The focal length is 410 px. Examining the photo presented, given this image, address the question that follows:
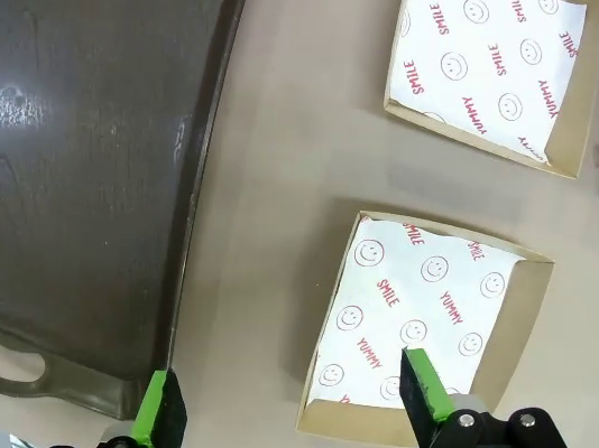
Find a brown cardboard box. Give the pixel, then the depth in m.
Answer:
(431,311), 0.250 m

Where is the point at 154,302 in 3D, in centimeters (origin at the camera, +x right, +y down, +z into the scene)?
(-9.2, 5.0, 24.3)

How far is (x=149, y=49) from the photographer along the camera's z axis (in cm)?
21.5

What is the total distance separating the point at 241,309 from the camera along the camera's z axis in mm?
248

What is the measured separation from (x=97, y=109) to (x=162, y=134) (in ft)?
0.15

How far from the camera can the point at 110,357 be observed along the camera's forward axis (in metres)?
0.25

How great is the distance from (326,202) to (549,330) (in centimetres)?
19.4

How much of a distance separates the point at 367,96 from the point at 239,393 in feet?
0.69

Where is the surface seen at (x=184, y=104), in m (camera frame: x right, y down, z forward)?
(-0.066, -0.069, 0.221)

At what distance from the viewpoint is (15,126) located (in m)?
0.22

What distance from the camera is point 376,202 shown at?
23.7cm

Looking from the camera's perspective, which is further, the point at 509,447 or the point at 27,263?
the point at 27,263

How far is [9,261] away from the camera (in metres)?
0.24

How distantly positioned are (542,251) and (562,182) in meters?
0.05

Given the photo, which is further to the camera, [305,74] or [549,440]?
[305,74]

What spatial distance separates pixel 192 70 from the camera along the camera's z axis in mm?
217

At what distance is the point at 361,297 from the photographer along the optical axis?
24.7cm
